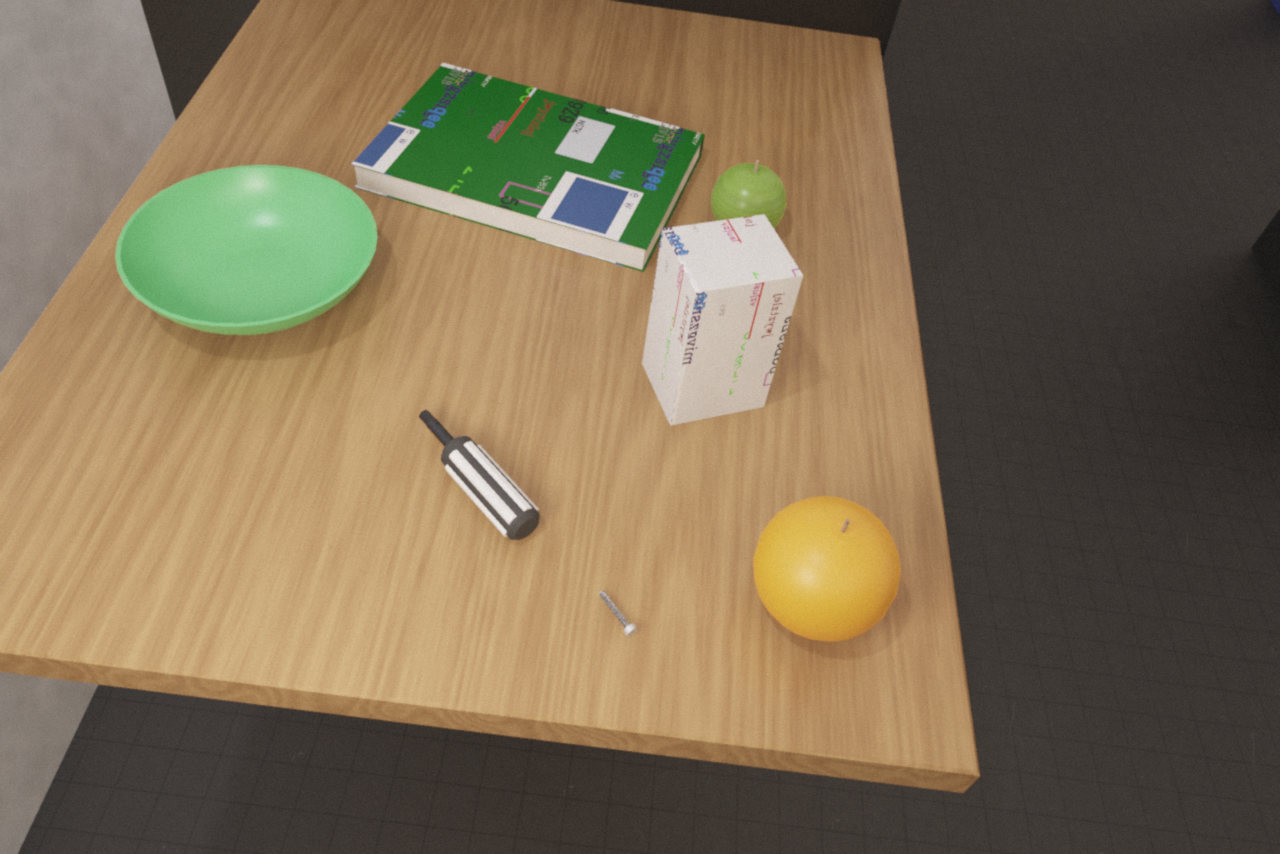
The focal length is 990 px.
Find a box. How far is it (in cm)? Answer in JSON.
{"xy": [718, 316], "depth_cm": 60.4}
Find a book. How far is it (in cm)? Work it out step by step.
Pixel: (533, 165)
Endpoints: (391, 120), (676, 203)
Size in pixels = sqrt((676 - 391)^2 + (203 - 120)^2) = 297 px
Actual size: about 25.2 cm
Distance from the camera = focal length * actual size / size in pixels = 990 * 25.2 / 297 = 84.0 cm
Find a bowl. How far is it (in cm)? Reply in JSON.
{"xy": [247, 249], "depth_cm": 73.9}
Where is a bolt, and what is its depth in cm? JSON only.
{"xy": [619, 616], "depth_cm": 57.2}
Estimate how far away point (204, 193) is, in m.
0.733
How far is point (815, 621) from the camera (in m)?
0.538
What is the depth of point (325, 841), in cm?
113.4
